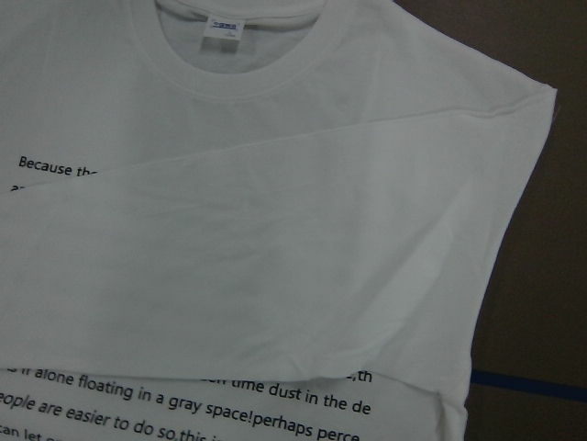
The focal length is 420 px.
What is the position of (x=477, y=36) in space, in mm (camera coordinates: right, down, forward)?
(153, -153, 354)

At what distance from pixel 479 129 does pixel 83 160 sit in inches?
12.69

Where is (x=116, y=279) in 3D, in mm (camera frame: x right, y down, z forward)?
(-139, 47, 331)

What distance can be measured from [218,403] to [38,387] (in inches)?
5.41

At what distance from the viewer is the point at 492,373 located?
31.7 cm

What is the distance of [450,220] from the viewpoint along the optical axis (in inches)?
12.94

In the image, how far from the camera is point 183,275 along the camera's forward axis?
1.083ft

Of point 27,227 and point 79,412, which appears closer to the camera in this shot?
point 79,412

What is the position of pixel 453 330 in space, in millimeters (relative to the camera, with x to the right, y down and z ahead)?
(118, 83, 316)

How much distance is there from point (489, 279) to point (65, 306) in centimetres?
32.8

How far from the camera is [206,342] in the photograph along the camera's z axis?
32.1 centimetres

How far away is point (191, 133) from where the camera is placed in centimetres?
34.8

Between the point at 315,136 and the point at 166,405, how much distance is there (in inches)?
9.31

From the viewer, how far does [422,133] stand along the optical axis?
342mm

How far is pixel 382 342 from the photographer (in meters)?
0.316

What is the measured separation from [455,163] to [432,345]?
14.3cm

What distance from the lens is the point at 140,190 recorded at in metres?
0.341

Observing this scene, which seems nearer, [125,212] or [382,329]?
[382,329]

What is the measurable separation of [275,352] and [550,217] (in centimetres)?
23.8

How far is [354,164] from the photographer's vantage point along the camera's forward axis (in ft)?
1.115

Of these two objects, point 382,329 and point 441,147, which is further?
point 441,147
